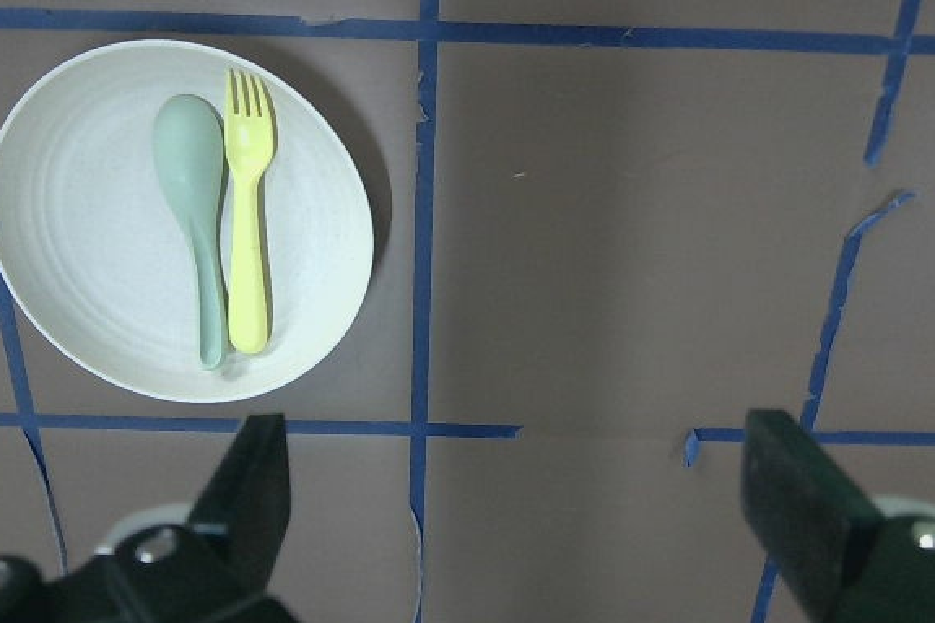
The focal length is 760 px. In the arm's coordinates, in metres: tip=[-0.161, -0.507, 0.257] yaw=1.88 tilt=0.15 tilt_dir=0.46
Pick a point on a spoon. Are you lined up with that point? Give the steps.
Spoon: at (187, 132)
Going straight down, the gripper lands at: (479, 147)
Error right in the image ≈ -0.149 m
Error up in the image ≈ 0.013 m
Image right, in the arm's axes = (cos(yaw), sin(yaw)) = (cos(1.88), sin(1.88)) = (-0.304, 0.953)
Image up, in the arm's axes = (-sin(yaw), cos(yaw)) = (-0.953, -0.304)
Move = error right · image right + error up · image up = -0.149 · (-0.304, 0.953) + 0.013 · (-0.953, -0.304) = (0.033, -0.146) m
Target = tip + move = (-0.161, -0.507) + (0.033, -0.146) = (-0.128, -0.653) m
Length of the move = √(0.033² + (-0.146)²) = 0.150 m
Lined up (within 0.02 m)? 0.150 ≥ 0.02, so no
